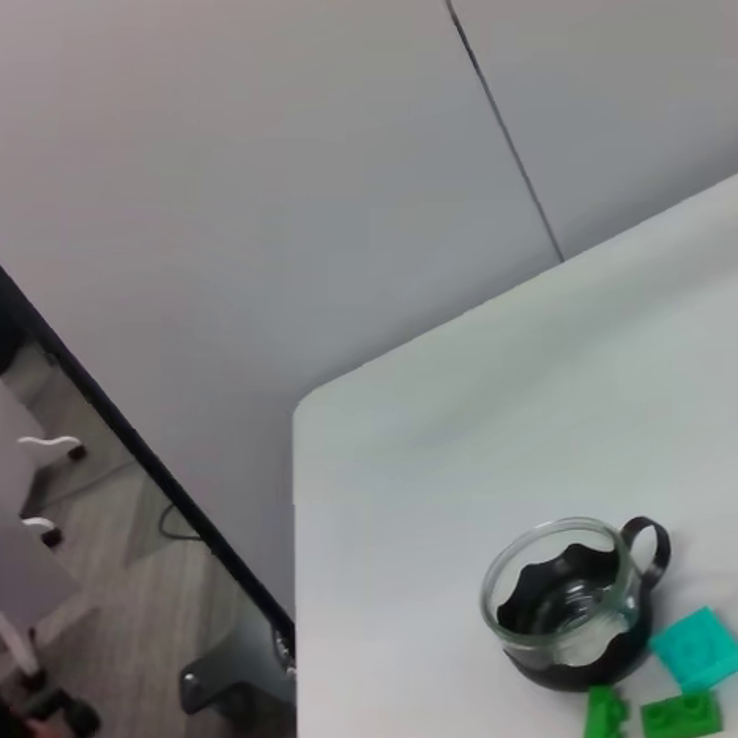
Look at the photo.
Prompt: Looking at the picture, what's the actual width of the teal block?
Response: Around 1.2 in, I'd say.

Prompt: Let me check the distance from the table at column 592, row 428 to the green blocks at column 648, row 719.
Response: Around 9.0 in, point to point.

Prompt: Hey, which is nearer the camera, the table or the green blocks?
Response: I'd say the green blocks.

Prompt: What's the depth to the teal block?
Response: Around 16.5 in.

